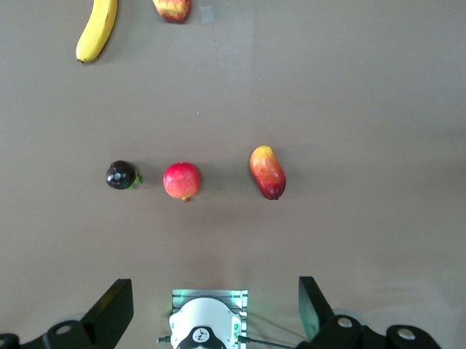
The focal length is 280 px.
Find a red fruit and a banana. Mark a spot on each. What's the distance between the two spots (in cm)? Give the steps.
Red fruit: pixel (182, 178), depth ≈ 57.8 cm
Banana: pixel (95, 36), depth ≈ 52.7 cm
Gap across the image ≈ 31.0 cm
Depth gap = 57.8 - 52.7 = 5.1 cm
Distance = √(gap across the image² + depth gap²) = √(31.0² + 5.1²) = 31.4 cm
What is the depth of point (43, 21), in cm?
54.8
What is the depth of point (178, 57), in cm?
57.1
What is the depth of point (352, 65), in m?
0.581
